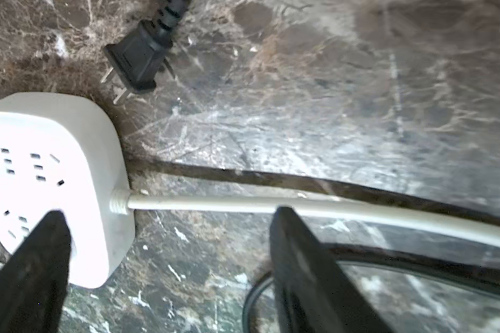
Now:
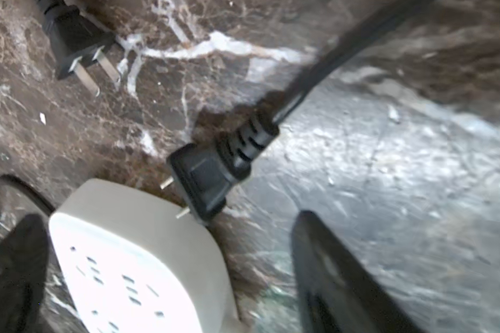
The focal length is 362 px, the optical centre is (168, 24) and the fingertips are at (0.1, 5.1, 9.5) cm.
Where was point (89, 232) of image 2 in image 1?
[5, 120]
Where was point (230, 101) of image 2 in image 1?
out of view
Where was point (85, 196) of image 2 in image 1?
[5, 100]
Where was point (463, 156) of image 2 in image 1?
out of view
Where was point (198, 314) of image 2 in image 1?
[92, 173]
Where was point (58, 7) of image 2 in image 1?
out of view
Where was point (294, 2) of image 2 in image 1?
out of view
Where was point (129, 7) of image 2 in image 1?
out of view
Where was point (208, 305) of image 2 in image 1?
[102, 166]
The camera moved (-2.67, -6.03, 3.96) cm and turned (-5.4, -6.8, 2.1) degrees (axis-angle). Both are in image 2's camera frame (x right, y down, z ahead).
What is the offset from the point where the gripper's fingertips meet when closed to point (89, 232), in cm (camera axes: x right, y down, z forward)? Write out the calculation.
Same point in image 1: (5, 120)
Lens distortion: small
Without the rotation = (5, 120) rotated by (5.4, 6.8, -2.1) degrees = (60, 86)
Disparity in y = 86 - 232 = -146 px
Pixels from centre = 86 - 24 = 62 px
Depth = (focal length · move down - pixels from centre · move ahead) / disparity = (362 · (-6.03) - 62 · 3.96) / (-146) = (-2182.86 - 245.52) / (-146) = -2428.38 / (-146) = 16.6 cm
Right of the camera ≈ -3.7 cm
Down from the camera ≈ 8.9 cm
From the fingertips = (right, down, depth) - fingertips = (-3.7, 8.9, 16.6) - (0.1, 5.1, 9.5) = (-3.8, 3.8, 7.1) cm
Would the fingertips close on that exact spot? no
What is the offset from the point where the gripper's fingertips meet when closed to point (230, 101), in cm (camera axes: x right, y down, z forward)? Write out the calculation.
Same point in image 1: out of view, so can't triangulate
Estimated depth ≈ 14.0 cm
Right of the camera ≈ 2.4 cm
Down from the camera ≈ 2.8 cm
From the fingertips = (right, down, depth) - fingertips = (2.4, 2.8, 14.0) - (0.1, 5.1, 9.5) = (2.3, -2.3, 4.5) cm
Would the fingertips close on that exact spot? no
